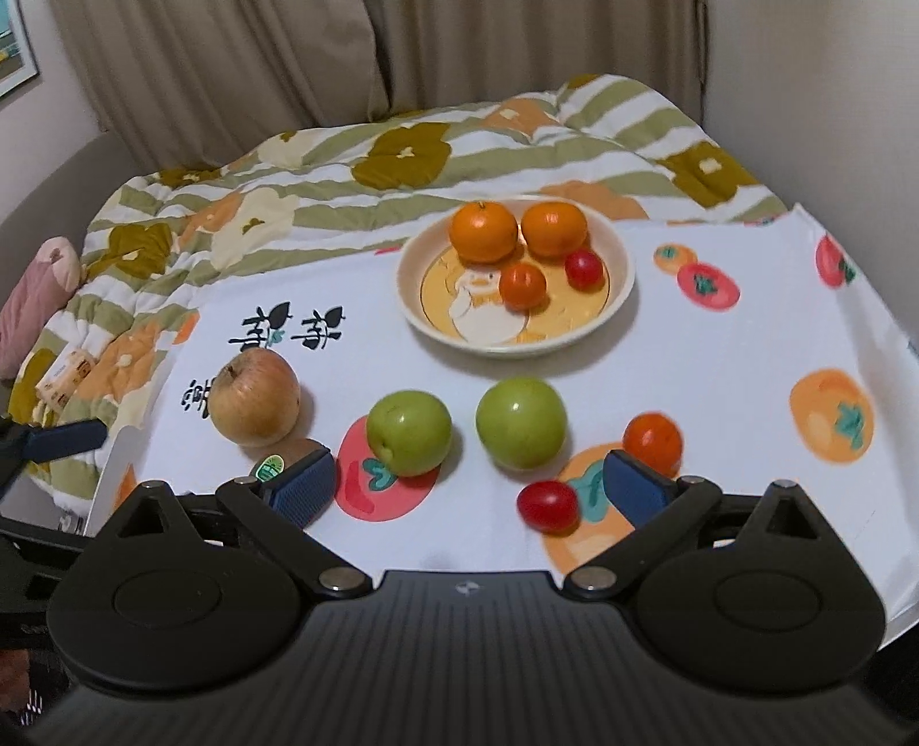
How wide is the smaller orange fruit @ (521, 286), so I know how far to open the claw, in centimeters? 3.8
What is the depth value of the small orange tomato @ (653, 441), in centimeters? 22.4
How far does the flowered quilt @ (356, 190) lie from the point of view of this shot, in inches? 35.7
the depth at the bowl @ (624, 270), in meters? 0.317
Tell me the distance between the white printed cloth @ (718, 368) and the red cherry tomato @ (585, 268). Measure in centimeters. 13.1
